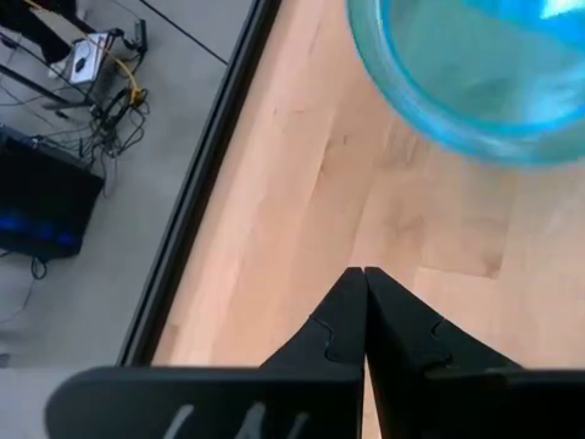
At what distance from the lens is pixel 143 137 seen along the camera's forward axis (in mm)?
2320

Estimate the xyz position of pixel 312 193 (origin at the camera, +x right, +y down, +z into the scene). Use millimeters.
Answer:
(16, -20, 303)

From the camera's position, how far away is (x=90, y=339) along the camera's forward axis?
6.528 feet

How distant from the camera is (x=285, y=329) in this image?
27.7 centimetres

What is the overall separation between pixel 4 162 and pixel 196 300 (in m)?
2.123

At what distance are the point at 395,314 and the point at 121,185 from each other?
2.414m

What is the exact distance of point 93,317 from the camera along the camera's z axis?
2.032 meters

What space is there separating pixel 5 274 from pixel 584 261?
10.709 ft

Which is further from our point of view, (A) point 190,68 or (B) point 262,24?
(A) point 190,68

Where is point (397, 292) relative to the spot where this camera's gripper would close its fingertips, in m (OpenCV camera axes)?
(0.004, -0.004, -0.022)

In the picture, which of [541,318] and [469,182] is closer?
[541,318]

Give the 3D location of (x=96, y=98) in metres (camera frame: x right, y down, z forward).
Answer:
(-1.289, -0.804, 2.731)

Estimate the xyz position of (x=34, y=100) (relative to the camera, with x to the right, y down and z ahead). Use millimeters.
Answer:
(-1899, -879, 3084)

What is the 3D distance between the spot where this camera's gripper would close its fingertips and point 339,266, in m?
0.161

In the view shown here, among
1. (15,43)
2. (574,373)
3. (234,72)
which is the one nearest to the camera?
(574,373)

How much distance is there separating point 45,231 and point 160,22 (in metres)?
1.514

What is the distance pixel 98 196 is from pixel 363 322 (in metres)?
2.559

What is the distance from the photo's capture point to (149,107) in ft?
7.859

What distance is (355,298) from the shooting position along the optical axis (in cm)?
8.3

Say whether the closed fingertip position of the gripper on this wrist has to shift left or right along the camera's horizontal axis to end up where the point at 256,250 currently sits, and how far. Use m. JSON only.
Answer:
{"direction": "left", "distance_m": 0.048}

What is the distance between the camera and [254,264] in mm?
314

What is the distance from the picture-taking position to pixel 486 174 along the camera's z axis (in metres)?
0.230

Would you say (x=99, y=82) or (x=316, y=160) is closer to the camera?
(x=316, y=160)

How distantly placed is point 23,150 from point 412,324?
7.914ft

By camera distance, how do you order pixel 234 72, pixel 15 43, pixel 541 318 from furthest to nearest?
pixel 15 43 > pixel 234 72 > pixel 541 318

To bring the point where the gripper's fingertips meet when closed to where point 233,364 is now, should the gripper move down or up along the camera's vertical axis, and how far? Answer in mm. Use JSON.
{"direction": "down", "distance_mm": 86}

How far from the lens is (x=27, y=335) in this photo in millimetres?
2340
